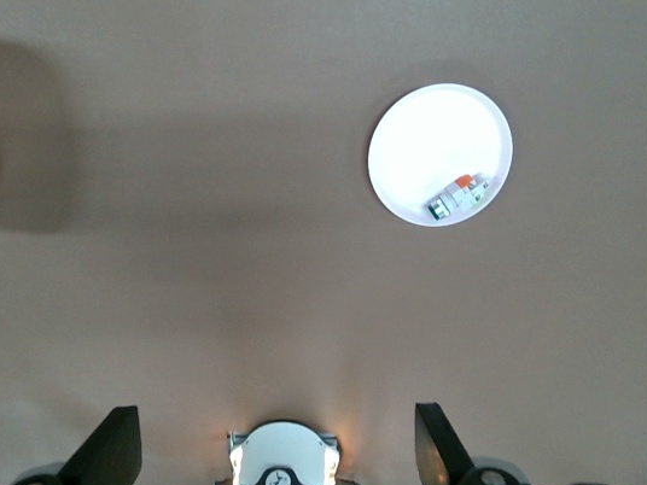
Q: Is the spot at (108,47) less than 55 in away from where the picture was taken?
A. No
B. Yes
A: B
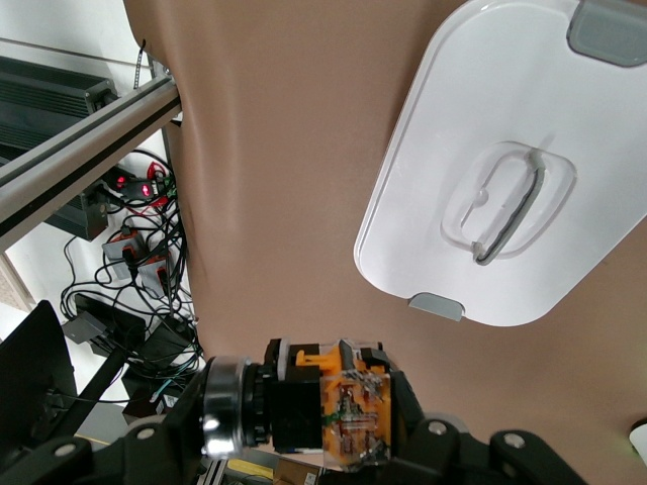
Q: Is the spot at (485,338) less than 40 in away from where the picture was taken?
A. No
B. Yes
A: B
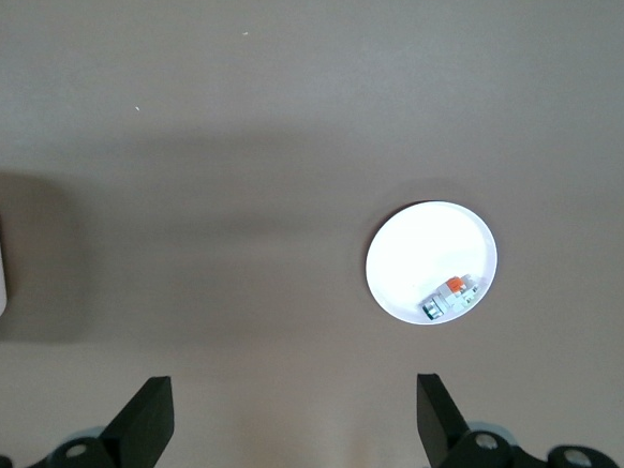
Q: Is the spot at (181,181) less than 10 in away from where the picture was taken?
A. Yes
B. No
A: B
